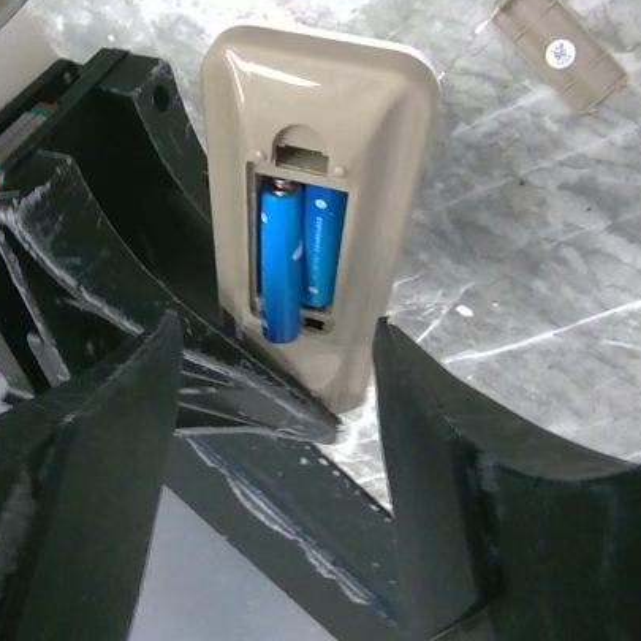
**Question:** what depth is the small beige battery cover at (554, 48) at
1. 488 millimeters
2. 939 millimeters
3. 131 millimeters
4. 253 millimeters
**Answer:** 4

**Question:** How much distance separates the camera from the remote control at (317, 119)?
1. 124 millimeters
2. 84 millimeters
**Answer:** 1

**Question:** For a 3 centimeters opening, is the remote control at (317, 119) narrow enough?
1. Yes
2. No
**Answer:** 2

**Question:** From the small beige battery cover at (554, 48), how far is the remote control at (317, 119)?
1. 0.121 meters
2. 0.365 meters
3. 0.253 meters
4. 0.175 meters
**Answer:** 4

